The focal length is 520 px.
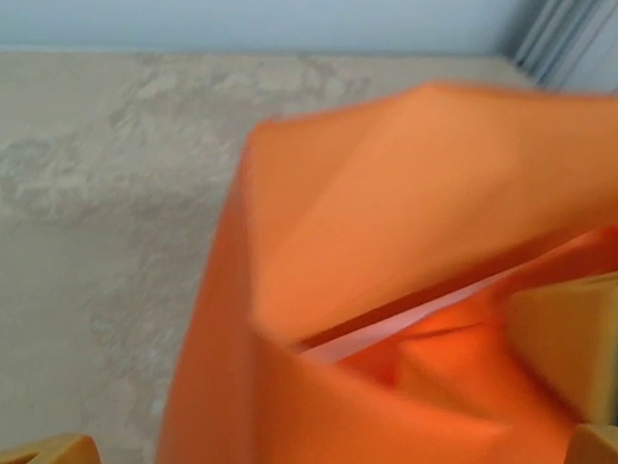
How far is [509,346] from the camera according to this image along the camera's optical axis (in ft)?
0.471

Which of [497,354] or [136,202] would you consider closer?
[497,354]

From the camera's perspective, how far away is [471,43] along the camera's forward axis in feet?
2.641

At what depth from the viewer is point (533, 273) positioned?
0.151 m

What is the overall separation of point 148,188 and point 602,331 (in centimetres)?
31.1

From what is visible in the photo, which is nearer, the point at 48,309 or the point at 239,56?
the point at 48,309

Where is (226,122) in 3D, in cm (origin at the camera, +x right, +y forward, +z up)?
(-6.9, 44.4, 9.1)

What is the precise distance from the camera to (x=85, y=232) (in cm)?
32.3

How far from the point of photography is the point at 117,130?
0.398 metres

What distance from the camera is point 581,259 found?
0.155 metres

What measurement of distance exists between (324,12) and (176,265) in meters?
0.440

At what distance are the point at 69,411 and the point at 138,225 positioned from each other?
0.425 ft

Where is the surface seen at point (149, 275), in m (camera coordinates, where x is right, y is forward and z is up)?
(-0.096, 0.314, -0.027)

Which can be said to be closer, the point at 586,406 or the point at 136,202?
the point at 586,406

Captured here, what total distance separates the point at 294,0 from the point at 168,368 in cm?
48.1

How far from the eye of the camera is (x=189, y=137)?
0.417 metres

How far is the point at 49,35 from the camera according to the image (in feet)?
1.698

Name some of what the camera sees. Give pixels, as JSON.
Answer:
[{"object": "paper", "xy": [410, 213]}, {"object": "gift box", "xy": [396, 322]}]
